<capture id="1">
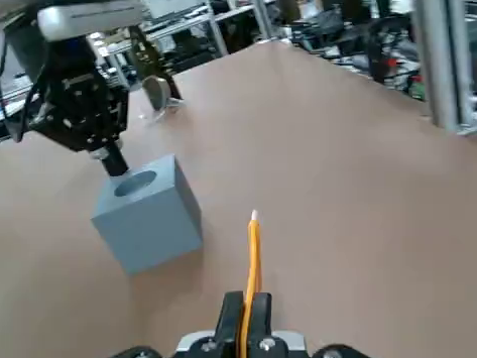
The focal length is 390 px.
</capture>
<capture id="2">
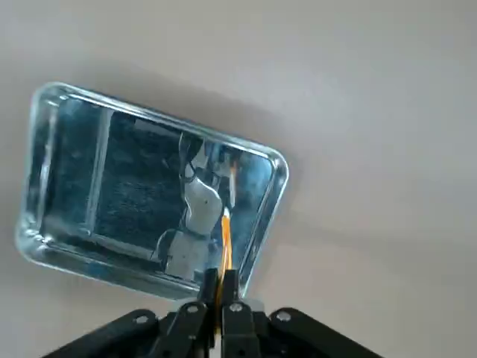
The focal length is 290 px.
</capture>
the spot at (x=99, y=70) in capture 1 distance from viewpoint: 18.3 inches
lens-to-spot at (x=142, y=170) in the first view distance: 17.9 inches
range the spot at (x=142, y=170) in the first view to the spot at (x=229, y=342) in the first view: 14.2 inches
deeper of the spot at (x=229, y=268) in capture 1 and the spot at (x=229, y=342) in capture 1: the spot at (x=229, y=268) in capture 1
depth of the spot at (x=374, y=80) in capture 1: 27.9 inches
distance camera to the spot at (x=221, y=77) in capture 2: 11.7 inches
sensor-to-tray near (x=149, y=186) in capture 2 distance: 12.8 inches
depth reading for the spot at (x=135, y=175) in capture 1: 17.9 inches
